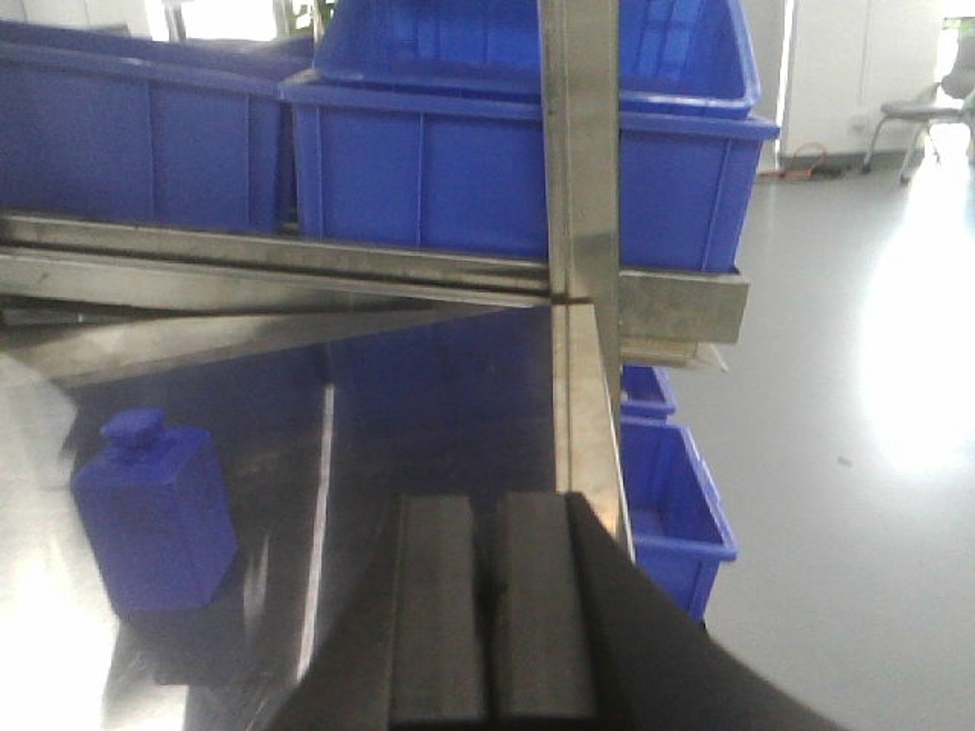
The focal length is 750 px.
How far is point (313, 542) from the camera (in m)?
0.379
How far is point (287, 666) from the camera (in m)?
0.305
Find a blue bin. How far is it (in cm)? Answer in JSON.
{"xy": [133, 130], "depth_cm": 78.3}
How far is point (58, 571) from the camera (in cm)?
37.0
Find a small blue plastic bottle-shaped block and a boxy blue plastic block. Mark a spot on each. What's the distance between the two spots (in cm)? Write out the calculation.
Small blue plastic bottle-shaped block: pixel (150, 495), depth ≈ 32.1 cm
Boxy blue plastic block: pixel (661, 465), depth ≈ 128.4 cm
Offset in the image plane ≈ 46.3 cm
Depth offset = 128.4 − 32.1 = 96.3 cm
Distance = √(offset in the image plane² + depth offset²) = √(46.3² + 96.3²) = 106.9 cm
